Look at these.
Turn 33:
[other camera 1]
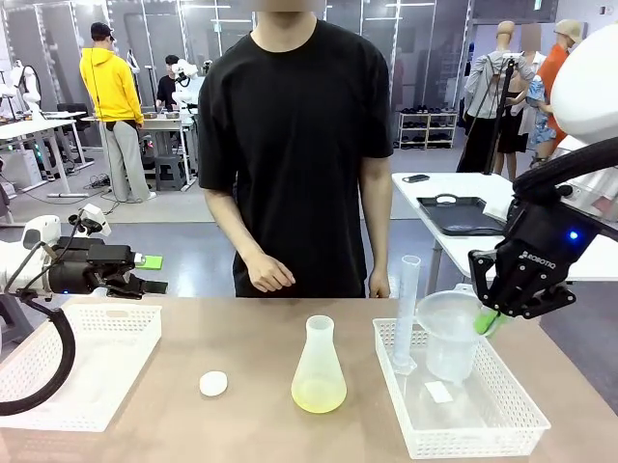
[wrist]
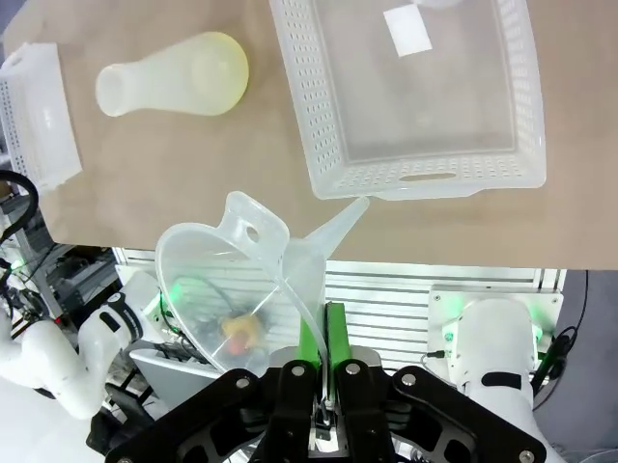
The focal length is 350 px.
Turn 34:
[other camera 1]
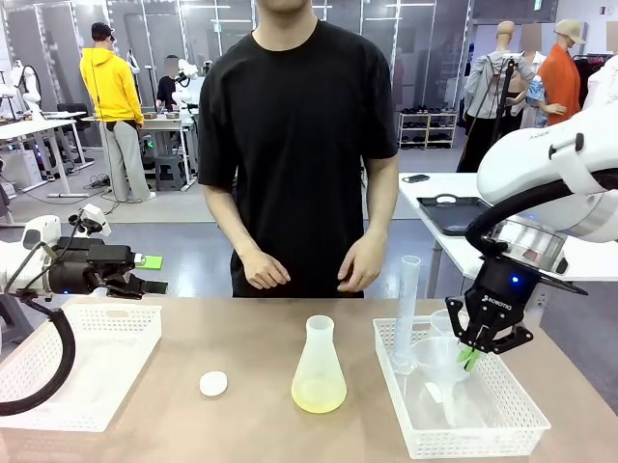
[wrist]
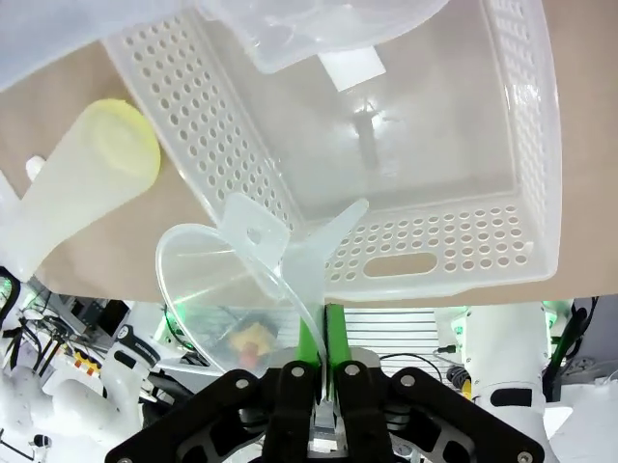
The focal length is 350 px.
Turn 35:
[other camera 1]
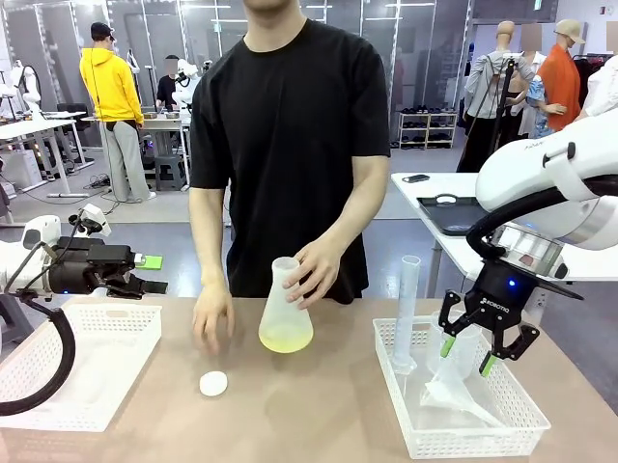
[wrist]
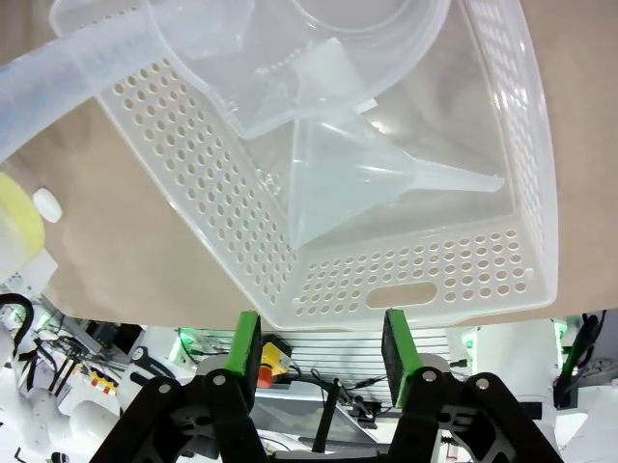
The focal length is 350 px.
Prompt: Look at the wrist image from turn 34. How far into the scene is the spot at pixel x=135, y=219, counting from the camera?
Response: 386 mm

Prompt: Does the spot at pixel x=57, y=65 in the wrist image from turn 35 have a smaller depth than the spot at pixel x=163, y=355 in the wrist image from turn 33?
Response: yep

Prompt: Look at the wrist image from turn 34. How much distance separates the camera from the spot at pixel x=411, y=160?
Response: 245 mm

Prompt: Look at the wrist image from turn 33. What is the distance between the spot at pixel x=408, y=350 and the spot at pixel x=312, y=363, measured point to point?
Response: 596 mm

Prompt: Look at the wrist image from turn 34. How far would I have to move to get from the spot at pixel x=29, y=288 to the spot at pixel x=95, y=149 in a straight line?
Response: 1606 mm

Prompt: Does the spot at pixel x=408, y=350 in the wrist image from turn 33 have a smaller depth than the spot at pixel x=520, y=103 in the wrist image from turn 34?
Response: nope

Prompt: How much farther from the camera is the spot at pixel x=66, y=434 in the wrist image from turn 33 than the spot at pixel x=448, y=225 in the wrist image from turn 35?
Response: 2106 mm

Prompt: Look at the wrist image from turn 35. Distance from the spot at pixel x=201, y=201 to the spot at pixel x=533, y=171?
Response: 203 mm

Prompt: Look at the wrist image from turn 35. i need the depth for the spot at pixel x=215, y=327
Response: 481 mm

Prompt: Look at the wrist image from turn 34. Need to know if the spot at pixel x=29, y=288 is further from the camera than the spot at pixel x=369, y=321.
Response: yep

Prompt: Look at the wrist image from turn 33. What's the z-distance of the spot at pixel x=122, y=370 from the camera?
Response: 2687 mm

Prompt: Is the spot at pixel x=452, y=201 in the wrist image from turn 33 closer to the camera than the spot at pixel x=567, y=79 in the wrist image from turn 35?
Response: nope

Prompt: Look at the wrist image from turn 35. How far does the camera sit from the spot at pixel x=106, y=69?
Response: 125 mm

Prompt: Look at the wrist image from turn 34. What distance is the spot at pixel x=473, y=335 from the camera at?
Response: 484 mm

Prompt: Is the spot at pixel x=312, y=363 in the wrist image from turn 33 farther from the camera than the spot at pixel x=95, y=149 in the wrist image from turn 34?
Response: nope

